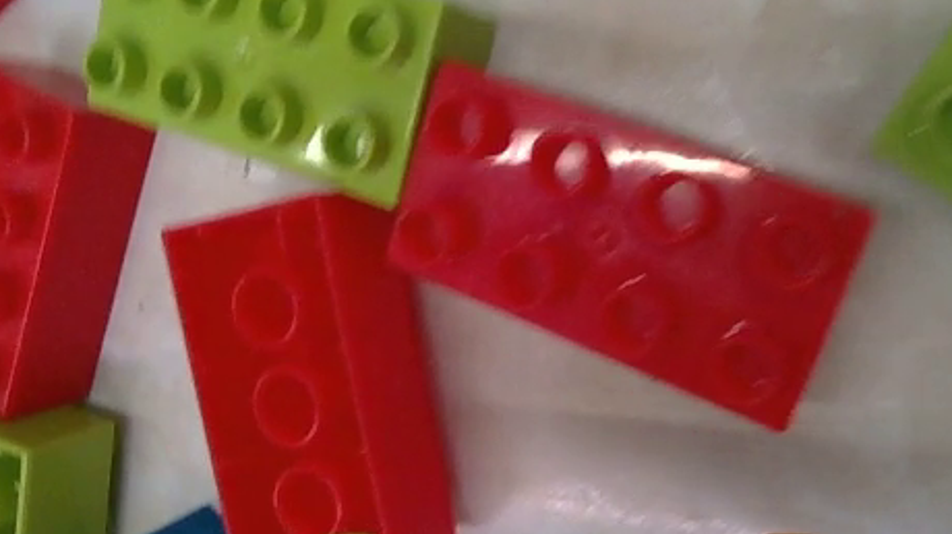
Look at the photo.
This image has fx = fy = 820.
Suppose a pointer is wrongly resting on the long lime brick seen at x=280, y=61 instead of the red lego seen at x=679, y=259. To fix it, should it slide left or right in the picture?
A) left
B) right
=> B)
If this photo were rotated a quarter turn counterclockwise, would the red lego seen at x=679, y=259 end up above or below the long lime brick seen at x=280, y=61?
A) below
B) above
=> B)
